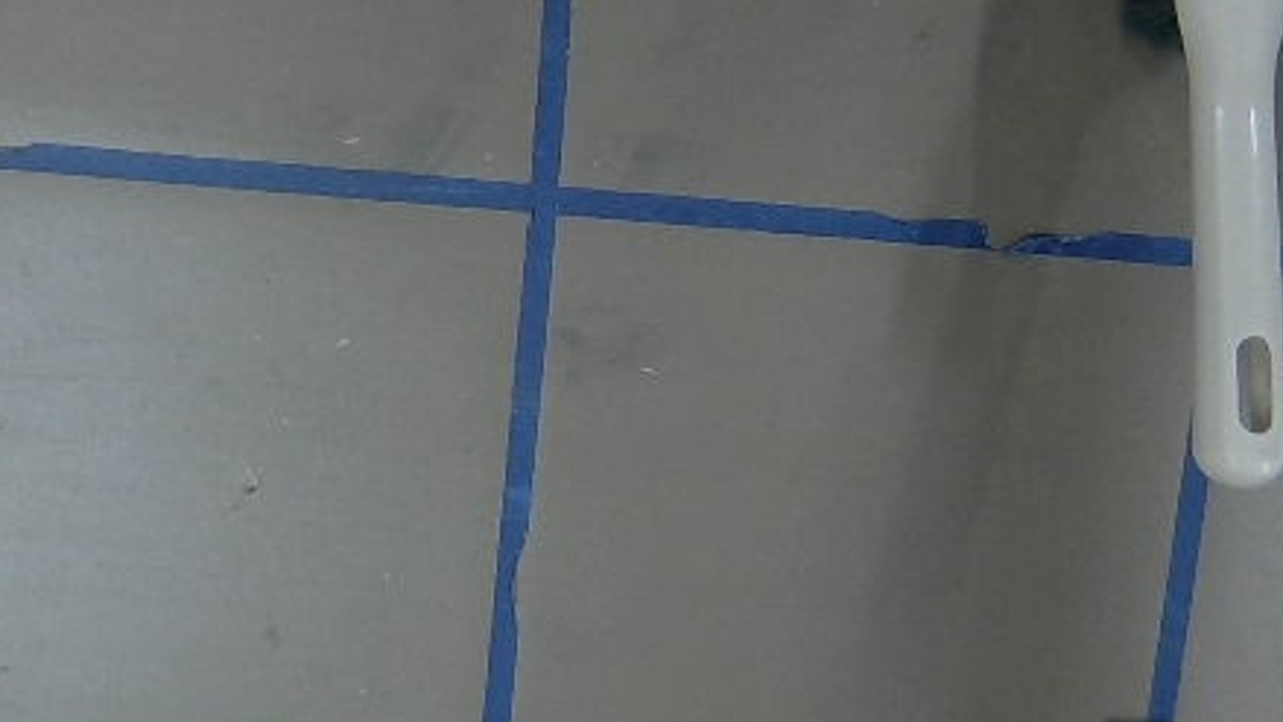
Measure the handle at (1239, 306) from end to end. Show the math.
Physical size ≈ 12.2 cm
Edges: (1237, 71), (1241, 486)
Size in pixels = √((1241 - 1237)² + (486 - 71)²) = 415 px
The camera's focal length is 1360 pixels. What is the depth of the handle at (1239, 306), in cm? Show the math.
Distance = focal length × physical size / size in pixels = 1360 × 12.2 / 415 = 40.0 cm
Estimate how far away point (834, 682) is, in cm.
48.5
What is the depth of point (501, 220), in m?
0.46
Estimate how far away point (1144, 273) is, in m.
0.47
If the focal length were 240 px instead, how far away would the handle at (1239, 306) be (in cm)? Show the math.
Distance = focal length × physical size / size in pixels = 240 × 12.2 / 415 = 7.1 cm
